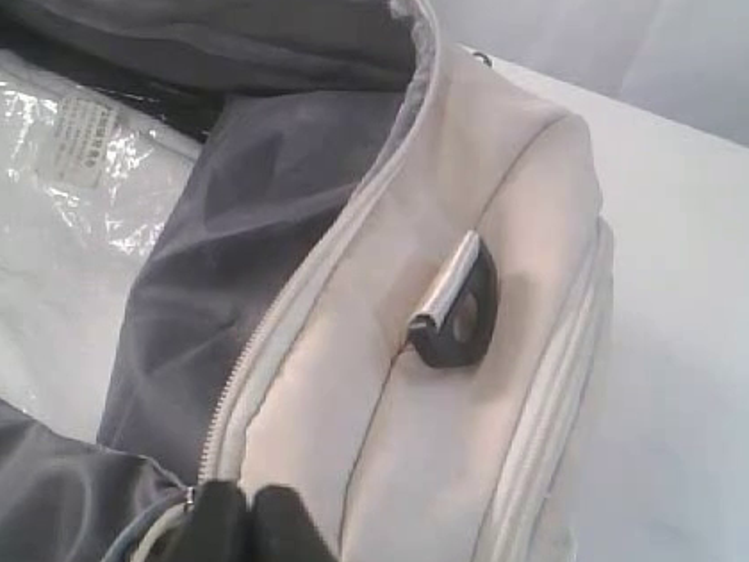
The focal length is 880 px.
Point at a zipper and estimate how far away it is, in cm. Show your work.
Pixel: (566, 363)
Endpoints: (507, 453), (554, 469)
Apparent span = √((554 − 507)² + (469 − 453)²) = 50 px
Real span ≈ 1.4 cm
Distance from the camera = focal length × real span ÷ apparent span = 880 × 1.4 ÷ 50 = 24.6 cm
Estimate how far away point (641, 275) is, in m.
0.552
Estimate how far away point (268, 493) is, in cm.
11.0
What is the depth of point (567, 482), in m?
0.250
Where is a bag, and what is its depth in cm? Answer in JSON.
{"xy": [361, 314], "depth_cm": 26.4}
